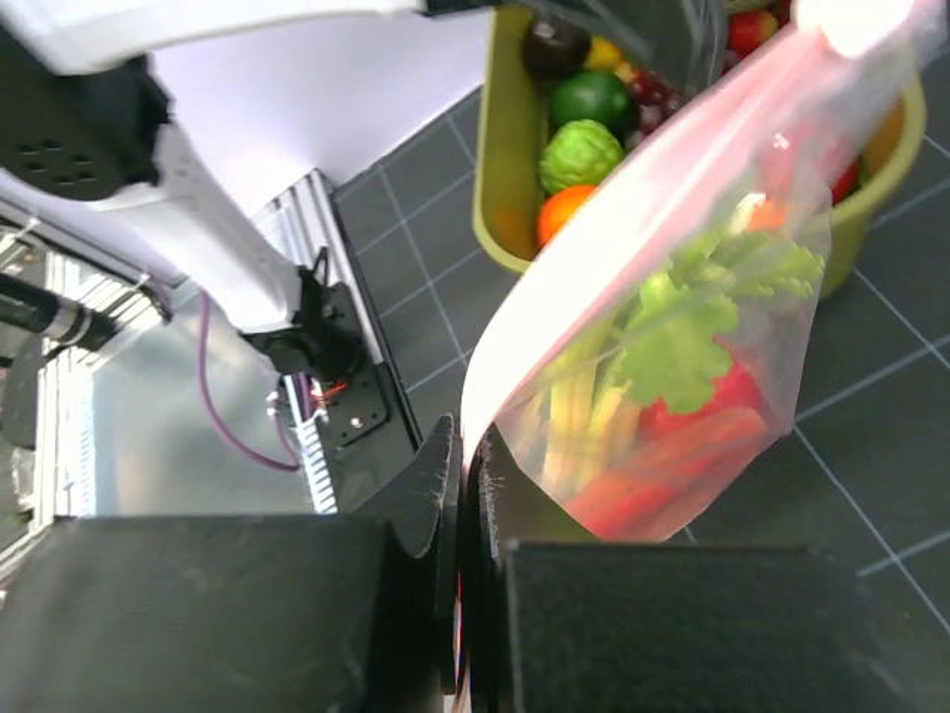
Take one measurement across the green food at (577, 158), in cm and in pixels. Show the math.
Real span ≈ 7.1 cm
Opposite edges: (546, 190), (606, 130)
Span in pixels = √((606 − 546)² + (190 − 130)²) = 85 px
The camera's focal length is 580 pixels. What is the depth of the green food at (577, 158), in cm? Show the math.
Distance from the camera = focal length × real span / span in pixels = 580 × 7.1 / 85 = 48.4 cm
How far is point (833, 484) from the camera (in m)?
0.411
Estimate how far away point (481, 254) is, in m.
0.626
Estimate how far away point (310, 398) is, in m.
0.658
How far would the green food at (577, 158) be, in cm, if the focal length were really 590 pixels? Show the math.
Distance from the camera = focal length × real span / span in pixels = 590 × 7.1 / 85 = 49.3 cm
